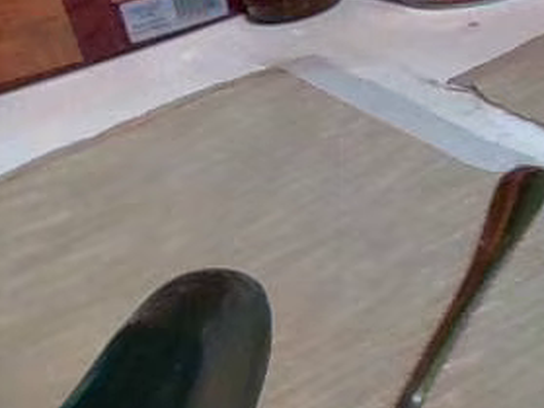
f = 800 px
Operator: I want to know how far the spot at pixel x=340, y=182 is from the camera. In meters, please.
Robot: 0.284 metres.
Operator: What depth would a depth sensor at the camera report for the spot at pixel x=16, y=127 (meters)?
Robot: 0.433 metres.
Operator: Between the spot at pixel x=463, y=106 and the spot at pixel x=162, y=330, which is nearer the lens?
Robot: The spot at pixel x=162, y=330.
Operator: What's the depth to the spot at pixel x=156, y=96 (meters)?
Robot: 0.416 metres.
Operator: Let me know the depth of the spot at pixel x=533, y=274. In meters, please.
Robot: 0.211 metres.
